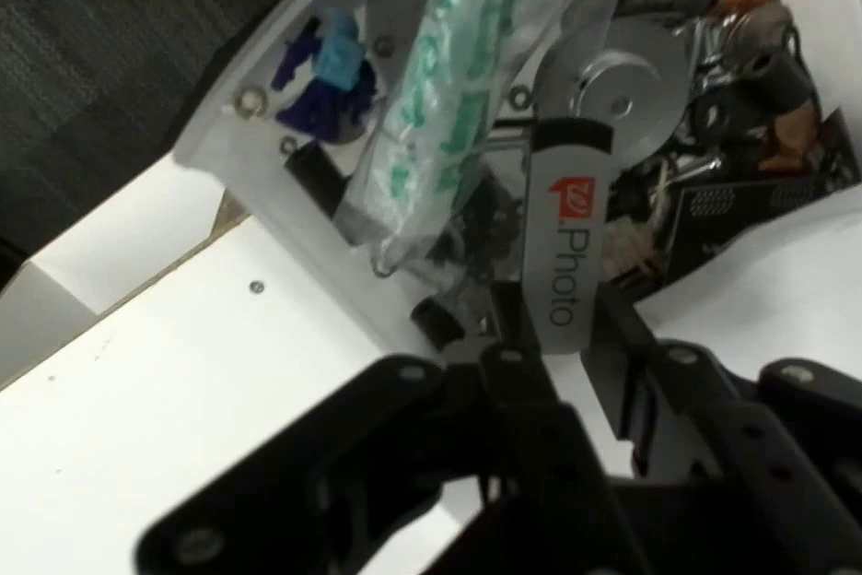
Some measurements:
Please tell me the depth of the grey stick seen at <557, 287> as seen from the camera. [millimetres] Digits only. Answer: 160
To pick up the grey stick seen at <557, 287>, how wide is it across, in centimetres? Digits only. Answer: 1.9
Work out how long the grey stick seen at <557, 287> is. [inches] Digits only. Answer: 2.2
